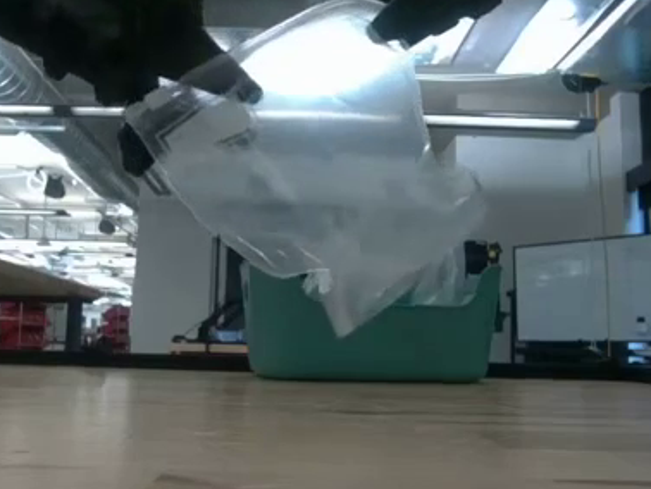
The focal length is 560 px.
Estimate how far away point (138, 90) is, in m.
0.386
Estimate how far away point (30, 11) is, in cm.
35.3
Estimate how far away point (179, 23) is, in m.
0.343
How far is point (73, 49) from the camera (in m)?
0.355
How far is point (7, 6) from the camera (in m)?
0.356
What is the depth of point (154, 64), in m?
0.332
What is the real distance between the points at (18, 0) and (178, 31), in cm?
10.5
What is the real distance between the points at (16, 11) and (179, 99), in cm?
11.2
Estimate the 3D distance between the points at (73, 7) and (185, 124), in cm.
9.5
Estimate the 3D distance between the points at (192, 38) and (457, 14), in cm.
17.2
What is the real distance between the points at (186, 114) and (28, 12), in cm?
11.3
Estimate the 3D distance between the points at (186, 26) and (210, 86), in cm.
4.0
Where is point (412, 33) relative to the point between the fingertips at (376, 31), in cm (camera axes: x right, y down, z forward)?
2.6, -0.4, 1.0
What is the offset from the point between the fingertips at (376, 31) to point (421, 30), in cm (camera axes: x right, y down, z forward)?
3.1, -0.4, 0.7
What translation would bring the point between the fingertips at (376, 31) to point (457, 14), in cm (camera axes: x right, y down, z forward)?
5.2, -1.0, -0.3
